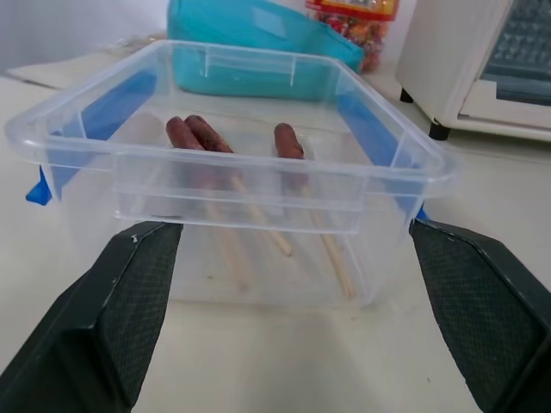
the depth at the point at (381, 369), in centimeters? Approx. 14 cm.
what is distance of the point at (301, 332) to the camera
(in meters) Approx. 0.15 m.
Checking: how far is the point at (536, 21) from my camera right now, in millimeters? Approx. 377 mm.
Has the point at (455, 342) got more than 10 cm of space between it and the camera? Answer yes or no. No.
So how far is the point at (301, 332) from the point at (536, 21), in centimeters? Approx. 45 cm.
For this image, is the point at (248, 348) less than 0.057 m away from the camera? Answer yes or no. No.
